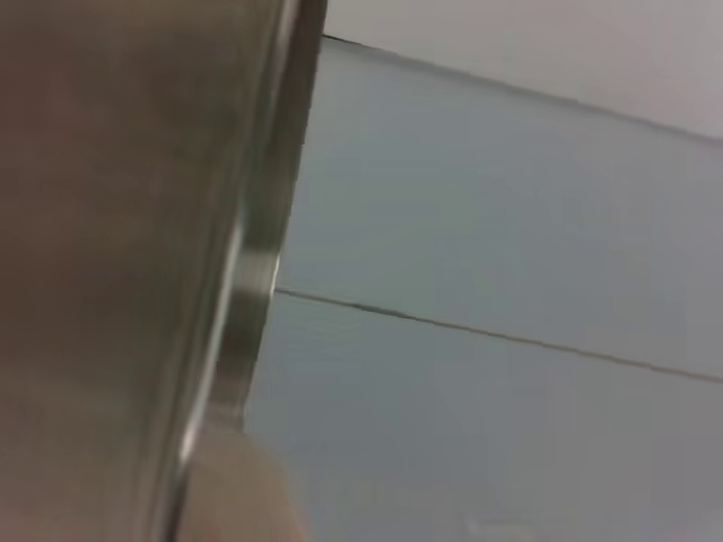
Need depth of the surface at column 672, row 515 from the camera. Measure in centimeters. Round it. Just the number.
51
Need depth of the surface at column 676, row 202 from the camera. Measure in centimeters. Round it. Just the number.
77
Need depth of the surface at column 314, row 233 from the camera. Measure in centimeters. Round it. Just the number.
61
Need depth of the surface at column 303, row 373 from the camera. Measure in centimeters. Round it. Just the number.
51
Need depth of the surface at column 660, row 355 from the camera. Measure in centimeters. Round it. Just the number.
61
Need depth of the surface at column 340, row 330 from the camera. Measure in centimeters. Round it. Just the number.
55
